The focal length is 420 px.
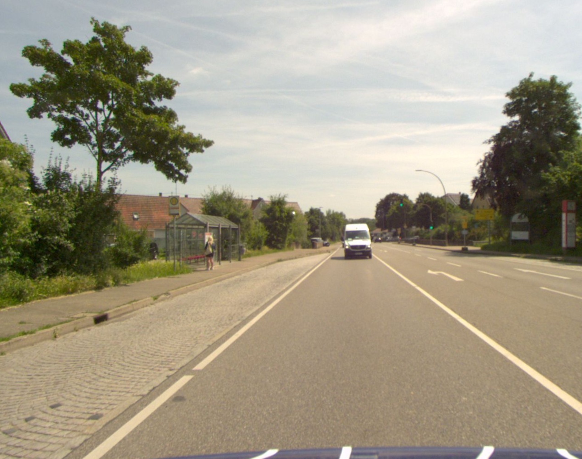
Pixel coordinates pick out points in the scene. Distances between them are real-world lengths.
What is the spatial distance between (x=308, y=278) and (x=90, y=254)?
7.85 meters

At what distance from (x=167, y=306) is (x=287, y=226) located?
32989 mm

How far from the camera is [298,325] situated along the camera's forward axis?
317 inches

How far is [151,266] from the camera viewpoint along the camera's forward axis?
17315mm

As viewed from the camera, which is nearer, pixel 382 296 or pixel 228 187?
pixel 382 296

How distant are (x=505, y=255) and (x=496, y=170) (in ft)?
26.4

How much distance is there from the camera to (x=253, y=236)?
3517cm

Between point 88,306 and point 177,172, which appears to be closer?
point 88,306

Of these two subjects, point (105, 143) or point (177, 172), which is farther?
point (177, 172)

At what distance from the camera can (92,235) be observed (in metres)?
12.8

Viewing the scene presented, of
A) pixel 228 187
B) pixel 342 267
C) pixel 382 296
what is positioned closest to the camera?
pixel 382 296

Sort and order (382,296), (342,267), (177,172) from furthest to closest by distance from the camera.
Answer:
(342,267) → (177,172) → (382,296)

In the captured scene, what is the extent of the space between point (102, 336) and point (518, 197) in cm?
3561

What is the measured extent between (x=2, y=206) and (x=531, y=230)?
35.4 m

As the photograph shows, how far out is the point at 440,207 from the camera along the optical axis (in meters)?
74.2

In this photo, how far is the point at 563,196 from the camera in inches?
1016

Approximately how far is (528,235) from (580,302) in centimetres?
2532

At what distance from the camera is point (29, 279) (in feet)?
37.8

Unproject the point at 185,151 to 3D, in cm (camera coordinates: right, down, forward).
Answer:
(-334, -257, 1459)

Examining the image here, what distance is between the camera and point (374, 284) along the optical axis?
14.3 metres

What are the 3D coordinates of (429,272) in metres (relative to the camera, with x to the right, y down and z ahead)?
(6.33, 1.94, 18.15)

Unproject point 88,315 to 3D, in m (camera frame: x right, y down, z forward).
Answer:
(-4.26, 1.88, 9.74)

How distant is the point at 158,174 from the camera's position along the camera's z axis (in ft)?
50.2
